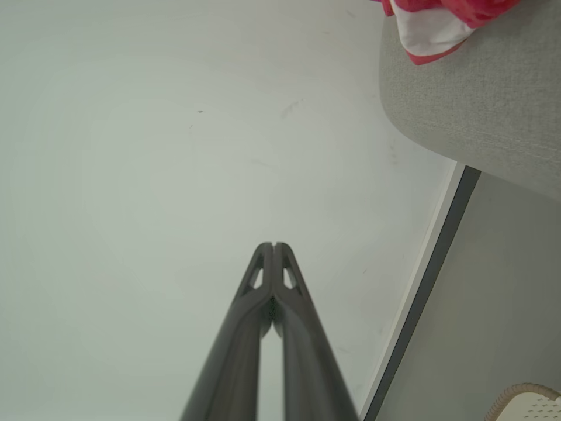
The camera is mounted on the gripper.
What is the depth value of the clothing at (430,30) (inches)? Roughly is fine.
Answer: around 8 inches
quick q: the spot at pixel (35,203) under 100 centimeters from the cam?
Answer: yes
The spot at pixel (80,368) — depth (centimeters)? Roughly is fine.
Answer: around 75 centimeters
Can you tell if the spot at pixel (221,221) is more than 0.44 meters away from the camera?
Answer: yes
